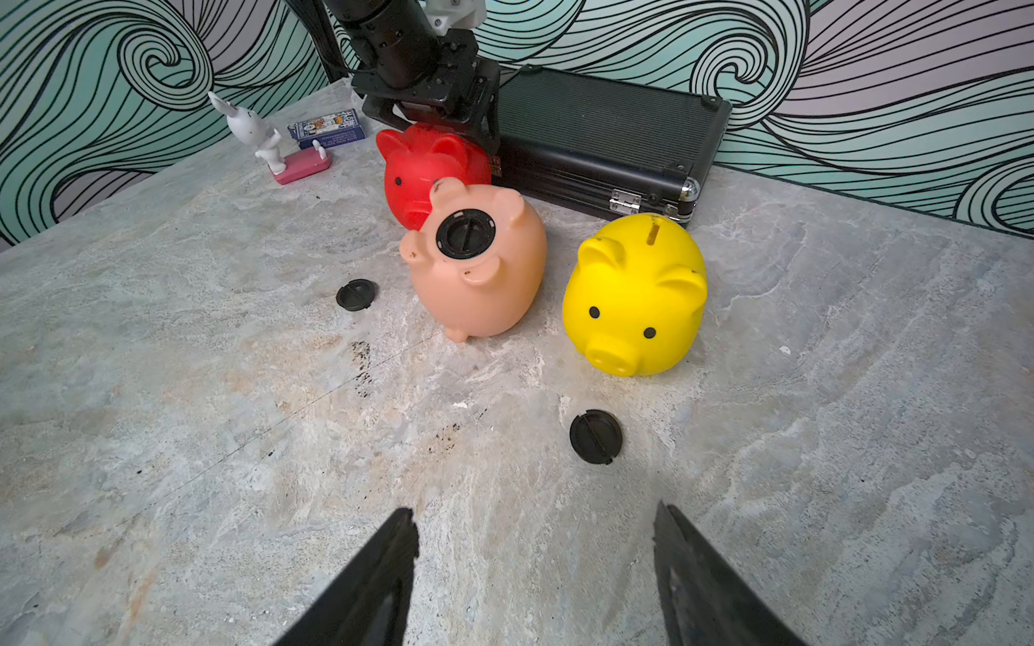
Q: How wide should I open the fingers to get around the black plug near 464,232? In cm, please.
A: roughly 4.4 cm
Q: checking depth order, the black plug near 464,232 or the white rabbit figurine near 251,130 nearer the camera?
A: the black plug
